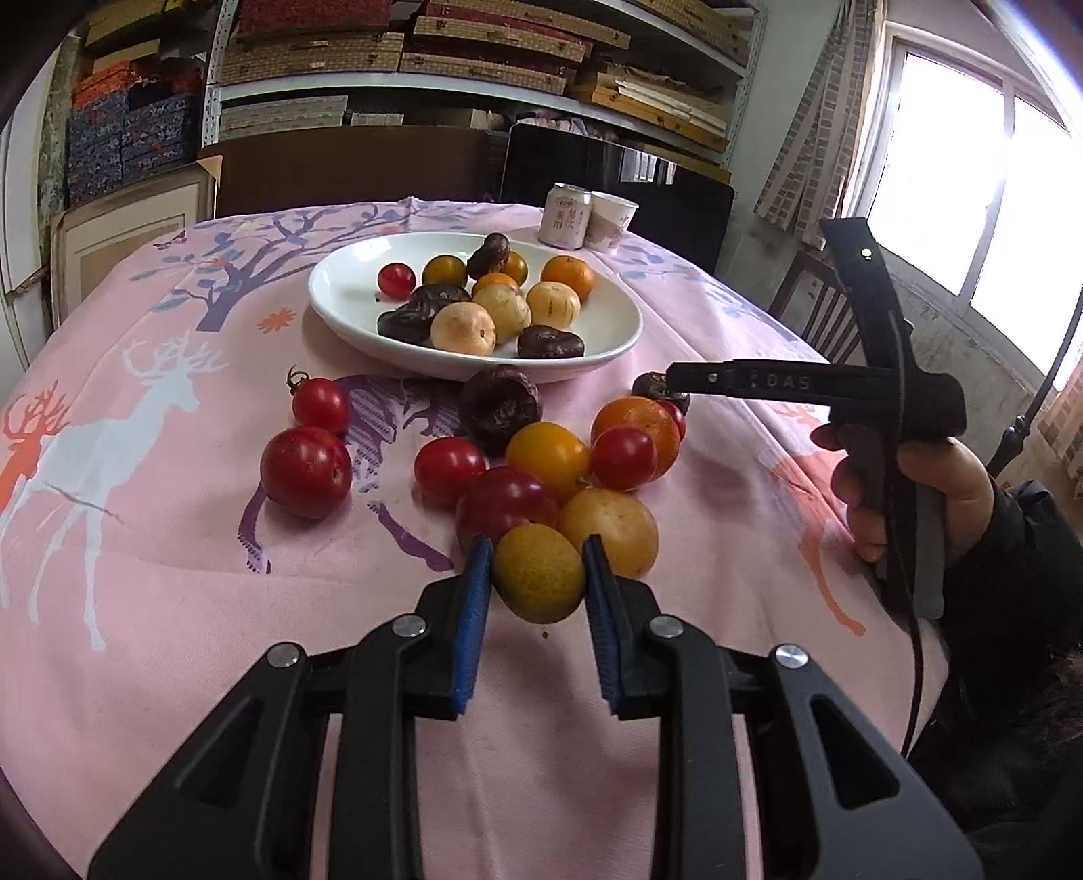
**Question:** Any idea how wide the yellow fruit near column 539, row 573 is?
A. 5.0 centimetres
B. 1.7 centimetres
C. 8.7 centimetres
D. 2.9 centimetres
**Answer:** D

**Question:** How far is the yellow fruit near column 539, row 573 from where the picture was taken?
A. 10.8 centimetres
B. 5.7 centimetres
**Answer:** A

